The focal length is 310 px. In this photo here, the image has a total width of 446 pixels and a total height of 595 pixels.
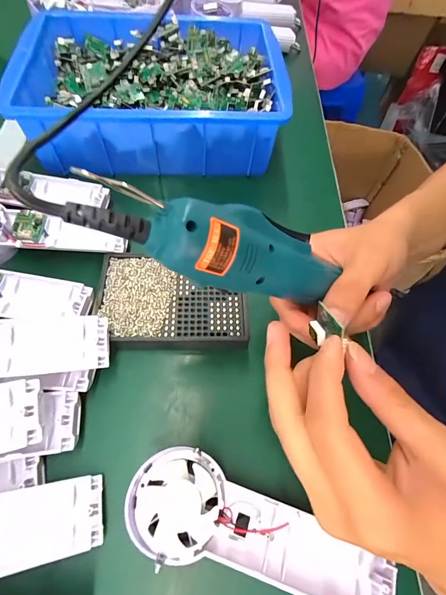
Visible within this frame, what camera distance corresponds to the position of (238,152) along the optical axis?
35.4 centimetres

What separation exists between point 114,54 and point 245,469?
0.493 metres

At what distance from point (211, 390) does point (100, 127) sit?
0.283 metres

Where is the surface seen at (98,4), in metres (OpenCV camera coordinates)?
(-0.203, -0.479, 0.489)

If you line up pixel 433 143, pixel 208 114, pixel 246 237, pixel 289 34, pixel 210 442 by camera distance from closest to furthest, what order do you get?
pixel 246 237 < pixel 210 442 < pixel 208 114 < pixel 289 34 < pixel 433 143

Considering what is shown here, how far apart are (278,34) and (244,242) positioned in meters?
0.538

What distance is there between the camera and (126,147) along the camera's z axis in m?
0.337

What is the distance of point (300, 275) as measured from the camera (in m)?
0.188

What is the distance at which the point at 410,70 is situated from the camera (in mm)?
1389

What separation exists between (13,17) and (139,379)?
3.558 feet

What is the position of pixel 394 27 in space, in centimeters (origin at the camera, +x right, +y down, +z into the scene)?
(62.1, -98.1, 110.5)

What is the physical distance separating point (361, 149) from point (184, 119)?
88.1 centimetres

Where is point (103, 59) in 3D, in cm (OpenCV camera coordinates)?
(-15.8, -31.6, 40.1)

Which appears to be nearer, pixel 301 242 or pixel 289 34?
pixel 301 242

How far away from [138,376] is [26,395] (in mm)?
89

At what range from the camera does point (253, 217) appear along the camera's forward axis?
0.163m

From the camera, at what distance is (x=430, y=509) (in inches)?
5.37

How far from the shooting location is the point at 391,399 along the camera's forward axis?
0.157 m

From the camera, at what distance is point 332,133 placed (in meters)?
0.944

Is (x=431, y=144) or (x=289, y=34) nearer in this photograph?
(x=289, y=34)

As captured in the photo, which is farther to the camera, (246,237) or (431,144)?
(431,144)

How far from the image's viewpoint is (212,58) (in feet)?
1.216

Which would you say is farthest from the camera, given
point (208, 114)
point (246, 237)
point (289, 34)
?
point (289, 34)
